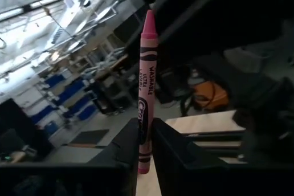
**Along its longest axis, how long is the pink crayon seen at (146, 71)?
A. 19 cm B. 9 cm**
B

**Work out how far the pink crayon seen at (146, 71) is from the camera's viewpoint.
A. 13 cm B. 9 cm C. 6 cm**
B

